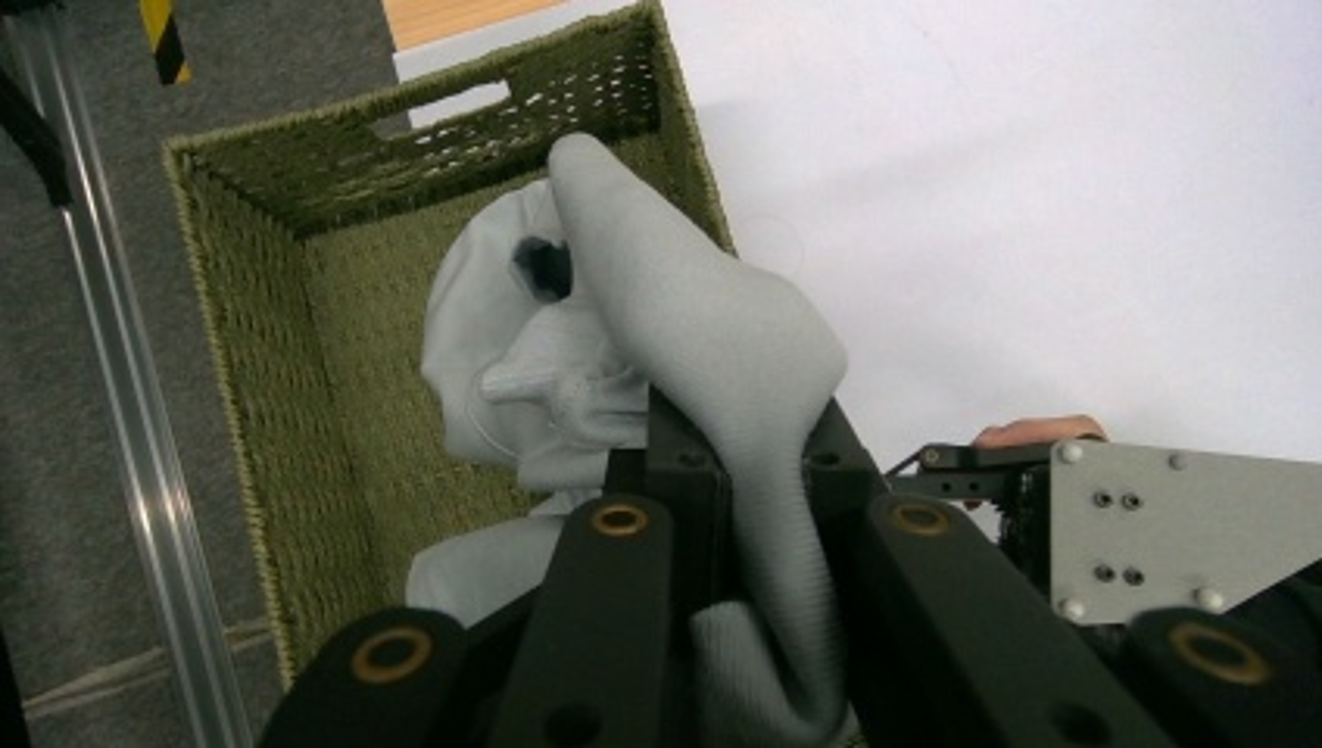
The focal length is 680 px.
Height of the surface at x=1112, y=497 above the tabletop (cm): 22.6
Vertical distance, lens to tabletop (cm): 43.5
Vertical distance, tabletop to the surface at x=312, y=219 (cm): 1.8
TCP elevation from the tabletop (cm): 32.2
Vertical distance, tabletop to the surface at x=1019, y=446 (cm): 17.8
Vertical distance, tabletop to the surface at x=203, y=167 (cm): 9.7
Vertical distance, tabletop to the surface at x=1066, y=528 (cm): 21.9
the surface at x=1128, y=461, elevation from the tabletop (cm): 22.7
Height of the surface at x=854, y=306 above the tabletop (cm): 0.0
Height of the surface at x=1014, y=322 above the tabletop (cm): 0.0
